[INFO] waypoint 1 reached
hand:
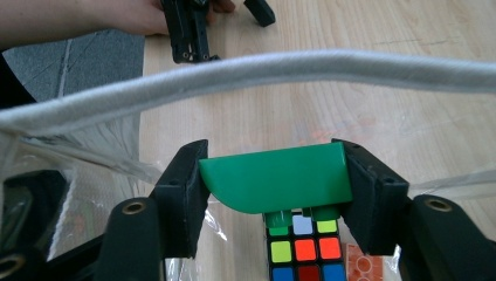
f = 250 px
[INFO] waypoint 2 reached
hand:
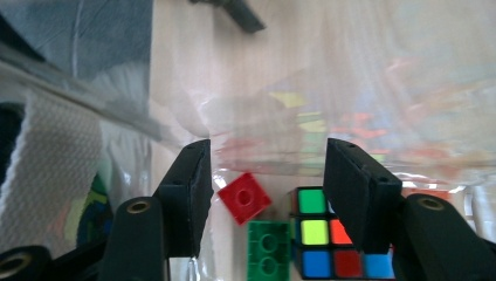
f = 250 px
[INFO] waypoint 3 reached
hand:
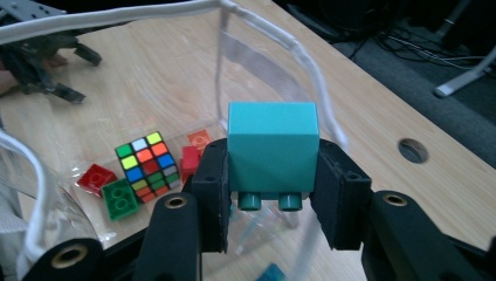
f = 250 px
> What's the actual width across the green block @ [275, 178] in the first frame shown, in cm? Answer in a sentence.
Measured across, the green block @ [275, 178] in the first frame shown comes to 2.0 centimetres.
